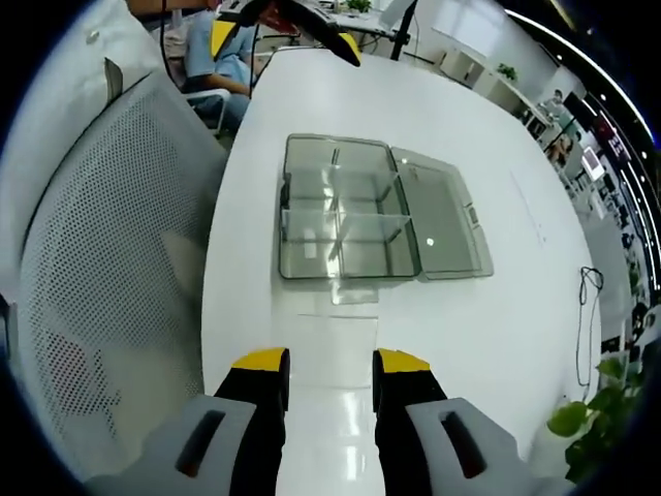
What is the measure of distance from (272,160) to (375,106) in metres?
0.244

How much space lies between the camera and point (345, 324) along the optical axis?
191 mm

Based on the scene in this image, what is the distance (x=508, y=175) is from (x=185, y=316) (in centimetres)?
62.6

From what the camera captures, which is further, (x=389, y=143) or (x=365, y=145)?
(x=389, y=143)

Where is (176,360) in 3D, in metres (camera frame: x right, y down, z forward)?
(-0.141, 0.097, 0.145)

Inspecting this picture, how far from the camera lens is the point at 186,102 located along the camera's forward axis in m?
0.165

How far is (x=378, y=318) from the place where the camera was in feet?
0.650

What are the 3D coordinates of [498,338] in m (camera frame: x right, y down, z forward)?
(0.216, 0.110, 0.206)

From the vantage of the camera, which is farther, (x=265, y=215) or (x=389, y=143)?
(x=389, y=143)

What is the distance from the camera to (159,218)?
165 mm

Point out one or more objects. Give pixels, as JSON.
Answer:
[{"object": "mesh chair", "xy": [114, 258]}]

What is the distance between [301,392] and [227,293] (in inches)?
4.36

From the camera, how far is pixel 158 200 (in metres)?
0.163

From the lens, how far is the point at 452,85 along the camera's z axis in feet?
1.806

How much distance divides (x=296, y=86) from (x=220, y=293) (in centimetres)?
40.5

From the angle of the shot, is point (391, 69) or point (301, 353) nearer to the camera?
point (301, 353)

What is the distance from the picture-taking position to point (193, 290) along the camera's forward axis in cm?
19.2

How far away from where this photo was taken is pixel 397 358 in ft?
0.297
